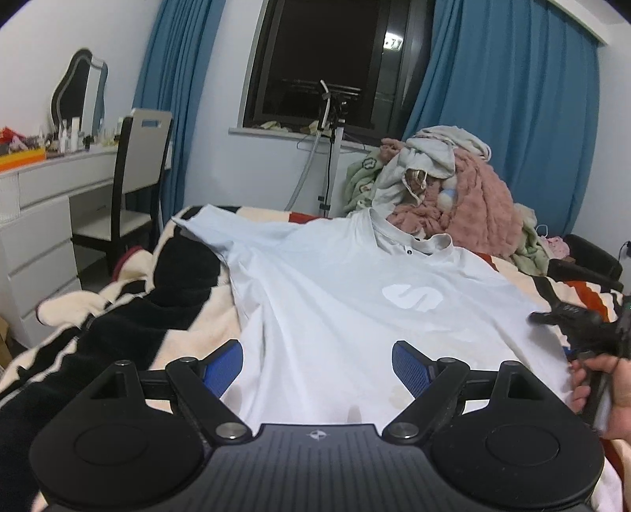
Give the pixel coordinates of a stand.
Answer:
(329, 146)

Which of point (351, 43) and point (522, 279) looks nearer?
point (522, 279)

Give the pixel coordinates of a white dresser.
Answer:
[36,221]

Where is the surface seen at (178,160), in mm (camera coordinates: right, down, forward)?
(-899, -735, 1650)

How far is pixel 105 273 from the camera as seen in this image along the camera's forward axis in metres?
1.534

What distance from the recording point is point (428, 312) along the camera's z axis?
0.403m

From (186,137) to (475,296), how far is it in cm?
184.6

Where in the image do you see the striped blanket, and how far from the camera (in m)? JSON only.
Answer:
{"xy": [130, 315], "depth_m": 0.259}

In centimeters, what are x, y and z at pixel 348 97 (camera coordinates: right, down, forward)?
(19.8, -112.7, 162.0)

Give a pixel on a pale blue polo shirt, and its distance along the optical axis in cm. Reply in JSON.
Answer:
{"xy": [335, 299], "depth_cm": 38.3}

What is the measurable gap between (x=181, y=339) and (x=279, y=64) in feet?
6.264

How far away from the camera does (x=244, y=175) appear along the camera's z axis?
5.737ft

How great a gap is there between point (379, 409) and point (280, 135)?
1.718 m

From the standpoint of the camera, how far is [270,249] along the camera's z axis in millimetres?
472

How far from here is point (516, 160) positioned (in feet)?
4.743

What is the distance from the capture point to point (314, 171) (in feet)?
5.116

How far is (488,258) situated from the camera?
0.655m

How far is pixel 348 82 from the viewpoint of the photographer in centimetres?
157.6

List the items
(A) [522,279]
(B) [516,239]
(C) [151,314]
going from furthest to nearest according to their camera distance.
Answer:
(B) [516,239] > (A) [522,279] > (C) [151,314]

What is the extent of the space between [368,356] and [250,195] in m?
1.675

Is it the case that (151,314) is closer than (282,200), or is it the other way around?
(151,314)
